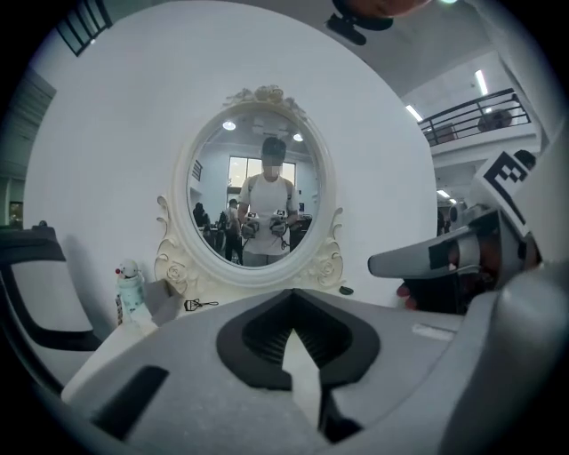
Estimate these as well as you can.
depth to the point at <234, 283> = 382 mm.
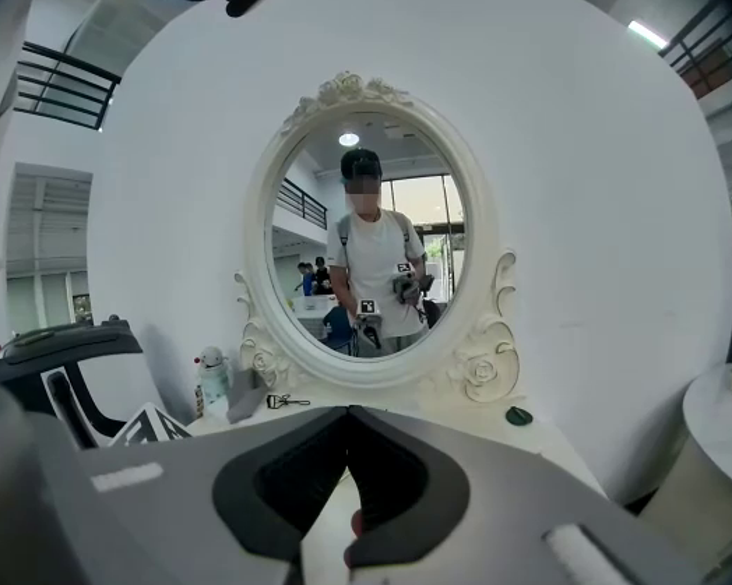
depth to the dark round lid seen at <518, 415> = 333 mm.
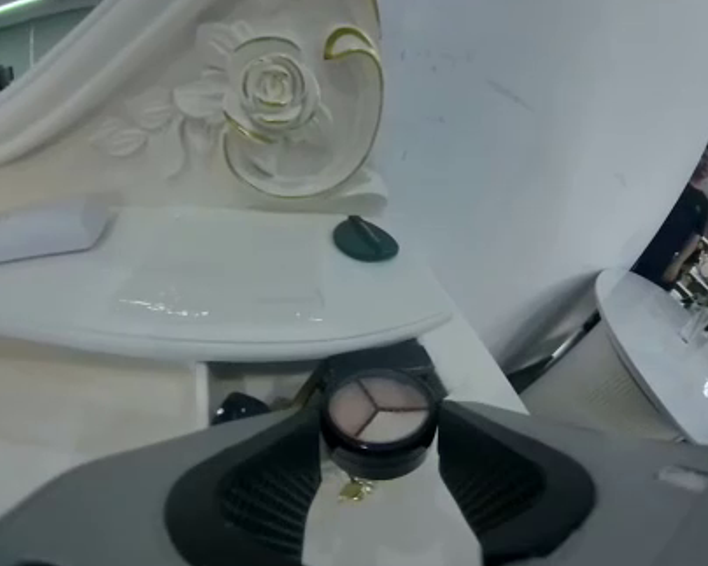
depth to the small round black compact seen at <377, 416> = 89 mm.
